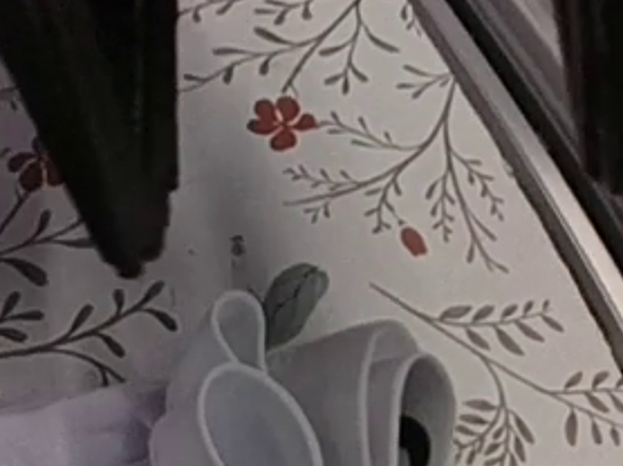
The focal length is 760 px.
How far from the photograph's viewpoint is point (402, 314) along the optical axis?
17.4cm

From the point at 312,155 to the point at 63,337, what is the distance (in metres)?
0.079

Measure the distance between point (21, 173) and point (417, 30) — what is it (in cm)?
12.8

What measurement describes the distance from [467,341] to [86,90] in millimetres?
108

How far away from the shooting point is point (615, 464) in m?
0.159

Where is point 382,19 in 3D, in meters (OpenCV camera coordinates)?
(0.022, -0.069, 0.237)

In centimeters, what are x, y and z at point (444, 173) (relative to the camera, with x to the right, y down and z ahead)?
(3.5, -1.6, 20.2)

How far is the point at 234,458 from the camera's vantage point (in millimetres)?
87

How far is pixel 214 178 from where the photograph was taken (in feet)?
0.623

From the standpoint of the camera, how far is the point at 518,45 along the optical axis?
10.00 inches

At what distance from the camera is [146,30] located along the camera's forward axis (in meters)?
0.126

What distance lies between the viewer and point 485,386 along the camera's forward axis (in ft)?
0.546

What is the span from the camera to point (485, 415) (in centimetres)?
16.2

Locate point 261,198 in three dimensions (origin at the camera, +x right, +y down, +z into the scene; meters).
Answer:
(-0.012, -0.009, 0.188)

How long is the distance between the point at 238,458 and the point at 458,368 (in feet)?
0.299

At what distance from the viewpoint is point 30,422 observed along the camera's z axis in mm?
139

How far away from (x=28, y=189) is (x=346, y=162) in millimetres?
81
